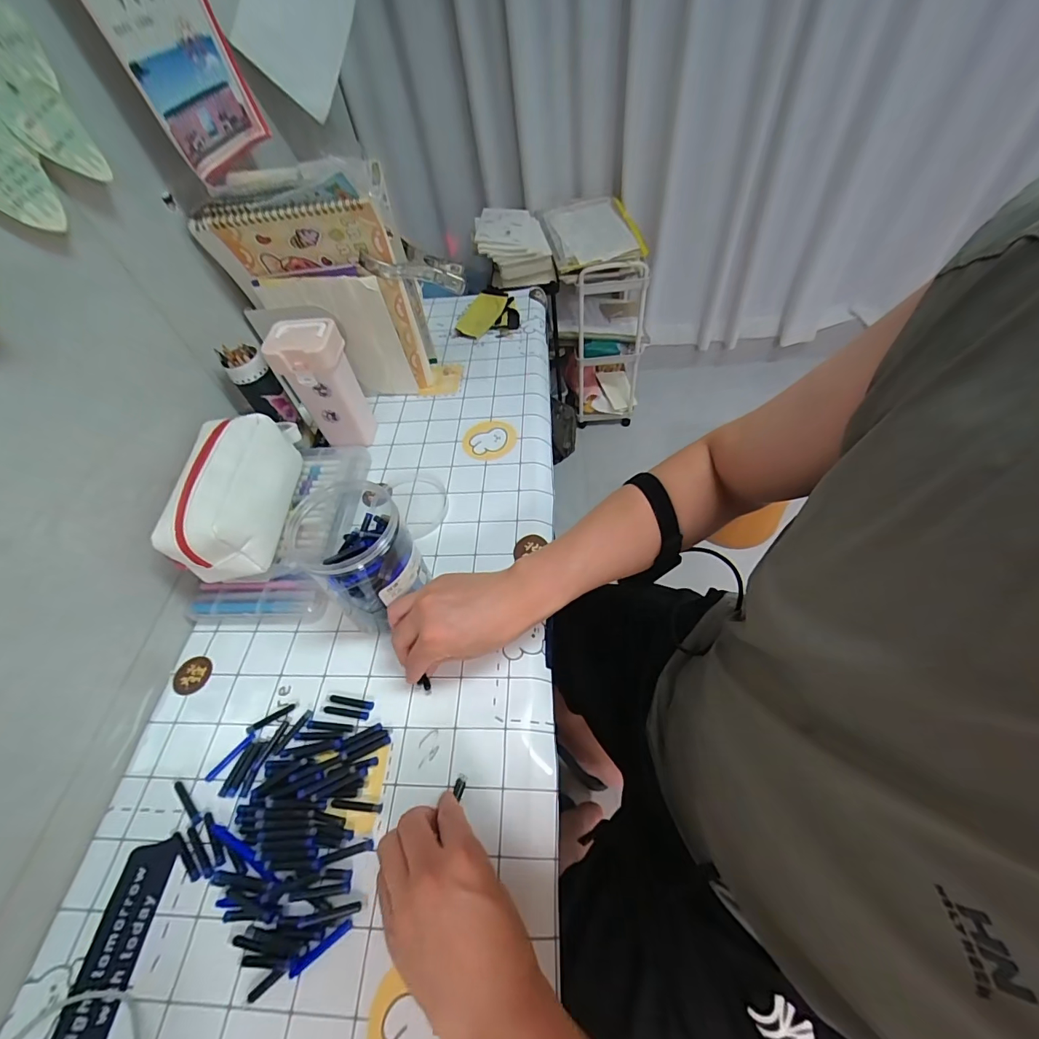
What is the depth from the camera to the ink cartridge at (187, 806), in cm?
40.9
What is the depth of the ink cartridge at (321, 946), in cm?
33.9
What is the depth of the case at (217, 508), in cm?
49.1
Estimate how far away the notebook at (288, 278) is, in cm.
62.7
